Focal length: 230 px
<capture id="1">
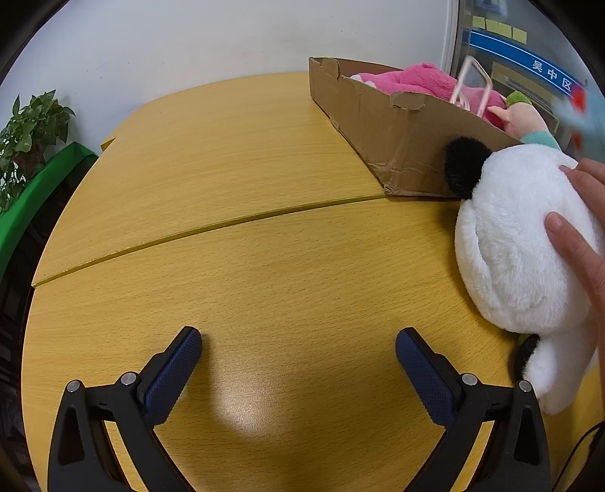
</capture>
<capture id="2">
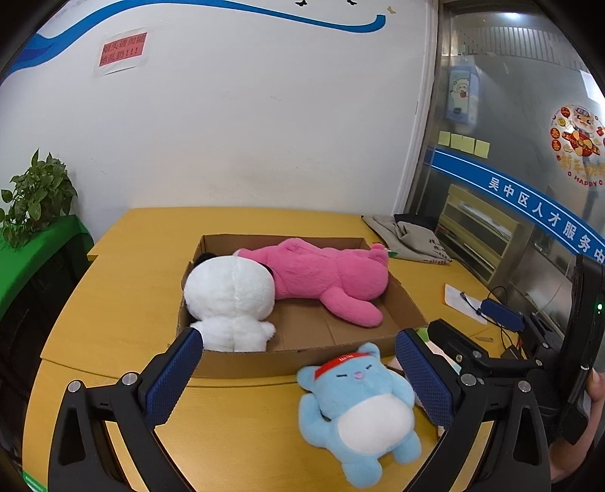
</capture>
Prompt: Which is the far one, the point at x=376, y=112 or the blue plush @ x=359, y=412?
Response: The point at x=376, y=112.

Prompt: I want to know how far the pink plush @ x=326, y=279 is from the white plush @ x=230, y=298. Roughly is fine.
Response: 8 inches.

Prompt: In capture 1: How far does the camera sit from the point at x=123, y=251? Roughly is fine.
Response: 6 inches.

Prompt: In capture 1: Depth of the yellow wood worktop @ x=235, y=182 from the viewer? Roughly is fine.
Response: 8 inches.

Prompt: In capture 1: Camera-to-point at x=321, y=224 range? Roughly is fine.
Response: 6 inches.

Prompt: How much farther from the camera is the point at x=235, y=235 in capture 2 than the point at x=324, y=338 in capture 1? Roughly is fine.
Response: 17 inches.

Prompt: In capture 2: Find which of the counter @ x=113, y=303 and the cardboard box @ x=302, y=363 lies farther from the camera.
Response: The counter.

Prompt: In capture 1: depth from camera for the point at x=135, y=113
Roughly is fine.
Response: 18 inches.

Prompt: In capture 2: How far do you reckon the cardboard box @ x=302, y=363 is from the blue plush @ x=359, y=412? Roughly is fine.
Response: 5 inches.

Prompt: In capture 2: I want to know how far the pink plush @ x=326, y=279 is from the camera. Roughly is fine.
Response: 19 inches.

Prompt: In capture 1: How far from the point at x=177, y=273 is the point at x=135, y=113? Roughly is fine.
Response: 28 inches.

